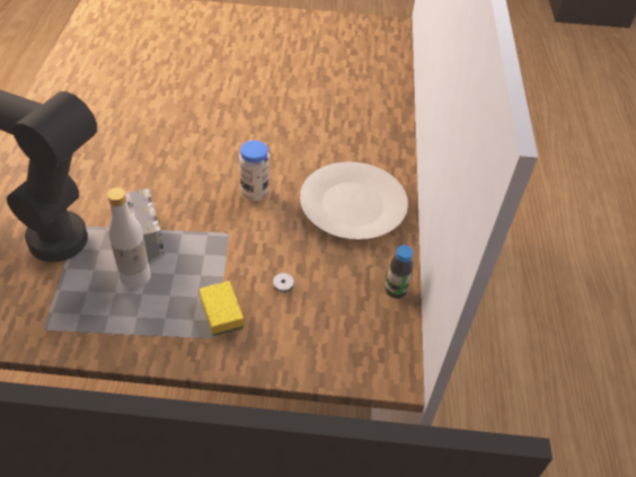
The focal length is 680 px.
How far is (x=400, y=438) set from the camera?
62.8 cm

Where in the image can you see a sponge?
[221, 308]

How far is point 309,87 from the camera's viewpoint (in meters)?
1.788

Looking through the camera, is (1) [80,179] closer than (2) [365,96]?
Yes

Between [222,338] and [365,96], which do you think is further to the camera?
[365,96]

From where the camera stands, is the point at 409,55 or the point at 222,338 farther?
the point at 409,55

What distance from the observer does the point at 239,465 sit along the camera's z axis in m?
0.691

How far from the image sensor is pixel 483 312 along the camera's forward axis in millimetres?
2440

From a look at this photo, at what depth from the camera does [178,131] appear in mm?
1645

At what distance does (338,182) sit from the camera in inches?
61.08

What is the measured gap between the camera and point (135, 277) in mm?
1307

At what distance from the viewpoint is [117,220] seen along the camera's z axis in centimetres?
120.3

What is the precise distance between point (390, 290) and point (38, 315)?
673 millimetres

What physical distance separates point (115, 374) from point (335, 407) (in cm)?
108.1

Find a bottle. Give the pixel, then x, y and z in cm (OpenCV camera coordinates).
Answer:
[399,273], at (15.3, 6.6, 129.2)

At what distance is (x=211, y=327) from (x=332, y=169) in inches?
19.69

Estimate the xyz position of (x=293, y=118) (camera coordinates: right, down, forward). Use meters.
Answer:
(-0.060, -0.297, 1.699)

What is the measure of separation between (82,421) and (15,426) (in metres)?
0.079

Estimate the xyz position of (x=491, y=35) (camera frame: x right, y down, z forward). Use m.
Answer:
(0.238, -0.279, 0.950)

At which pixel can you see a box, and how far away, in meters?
(147, 220), 1.349 meters
